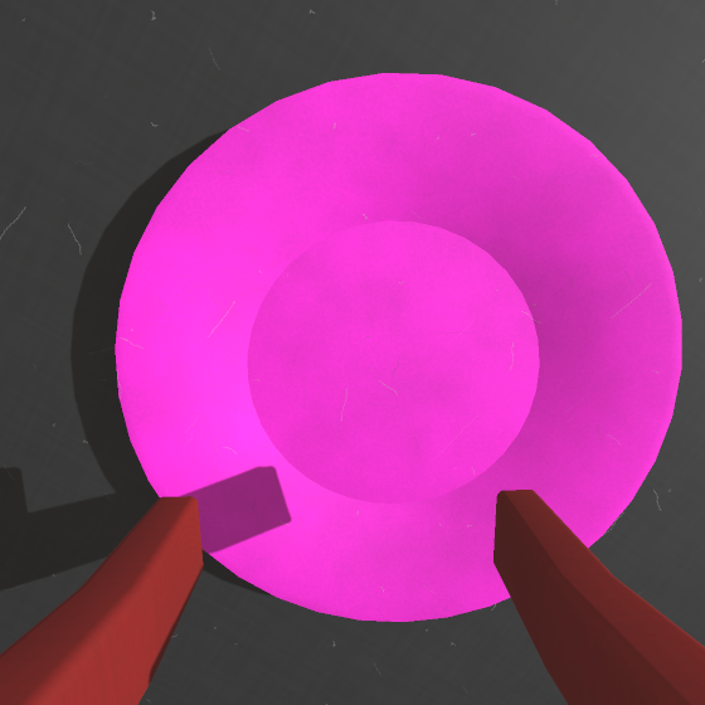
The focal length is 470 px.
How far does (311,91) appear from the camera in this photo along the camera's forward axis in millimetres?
127

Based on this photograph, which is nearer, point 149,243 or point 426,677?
point 149,243

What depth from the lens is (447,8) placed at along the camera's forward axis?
137 mm

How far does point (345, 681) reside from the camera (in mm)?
189

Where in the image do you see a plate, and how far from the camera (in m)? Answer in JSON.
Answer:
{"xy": [395, 341], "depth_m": 0.155}

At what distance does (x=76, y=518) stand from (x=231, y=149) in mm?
144

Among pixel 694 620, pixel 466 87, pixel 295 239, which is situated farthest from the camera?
pixel 694 620

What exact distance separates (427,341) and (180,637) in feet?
0.498

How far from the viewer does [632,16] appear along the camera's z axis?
0.137 meters

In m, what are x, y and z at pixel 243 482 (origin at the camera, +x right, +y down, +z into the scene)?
(-0.037, 0.044, 0.160)

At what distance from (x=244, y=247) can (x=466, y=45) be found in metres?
0.089

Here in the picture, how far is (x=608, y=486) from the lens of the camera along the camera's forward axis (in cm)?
15.2

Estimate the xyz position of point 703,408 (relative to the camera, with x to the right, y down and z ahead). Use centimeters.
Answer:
(12.1, 1.9, 16.2)

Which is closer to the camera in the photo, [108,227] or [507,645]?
[108,227]

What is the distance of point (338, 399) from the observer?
159 mm

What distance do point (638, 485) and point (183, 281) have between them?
0.156m

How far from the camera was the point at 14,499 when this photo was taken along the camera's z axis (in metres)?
0.174

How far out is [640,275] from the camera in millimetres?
137
